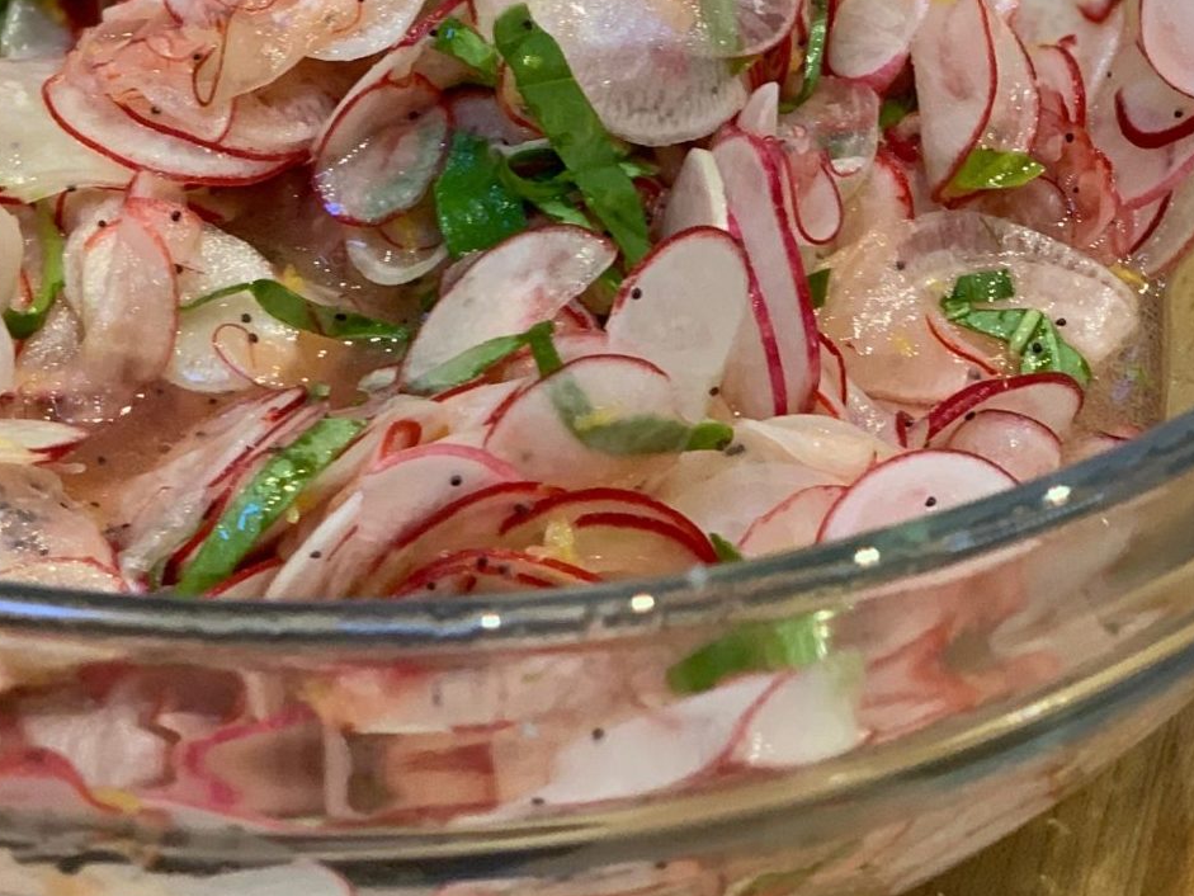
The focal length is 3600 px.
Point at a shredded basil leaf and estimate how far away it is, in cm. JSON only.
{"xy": [574, 130], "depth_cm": 36.1}
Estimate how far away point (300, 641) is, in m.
0.289
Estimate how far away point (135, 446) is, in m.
0.367
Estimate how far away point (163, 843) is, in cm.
30.8
